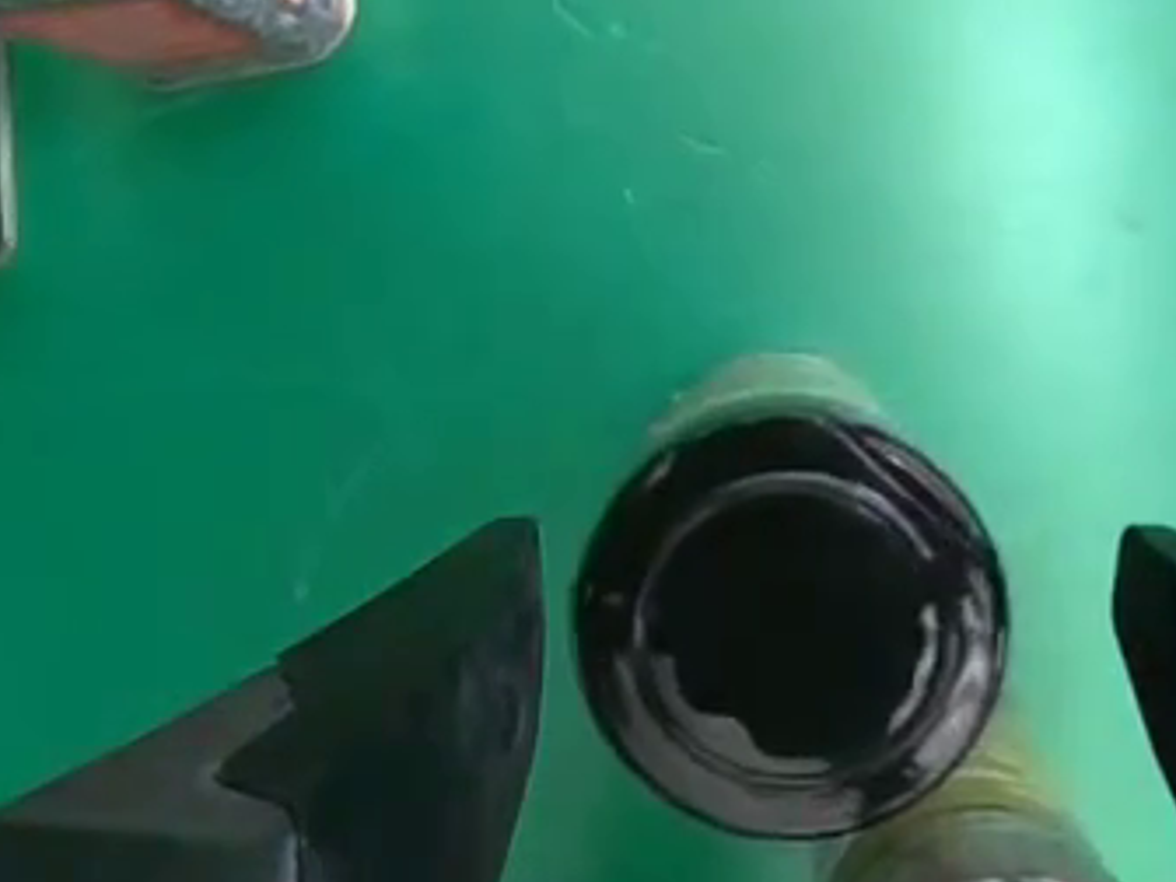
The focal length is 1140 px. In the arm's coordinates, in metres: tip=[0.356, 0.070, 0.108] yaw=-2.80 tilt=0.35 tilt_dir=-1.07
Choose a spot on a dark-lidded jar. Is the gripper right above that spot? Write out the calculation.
Dark-lidded jar: at (785, 621)
Going straight down, the gripper lands at: (836, 564)
Gap right in the picture ≈ -0.004 m
Gap up in the picture ≈ -0.006 m
Picture right, in the arm's axes = (cos(yaw), sin(yaw)) = (cos(-2.80), sin(-2.80)) = (-0.942, -0.335)
Picture up, in the arm's axes = (-sin(yaw), cos(yaw)) = (0.335, -0.942)
Move = gap right * picture right + gap up * picture up = -0.004 * (-0.942, -0.335) + (-0.006) * (0.335, -0.942) = (0.002, 0.007) m
New position = tip + move = (0.356, 0.070) + (0.002, 0.007) = (0.358, 0.077) m
Distance to move = sqrt(0.002^2 + 0.007^2) = 0.007 m
Lined up (within 0.02 m)? 0.007 < 0.02, so yes
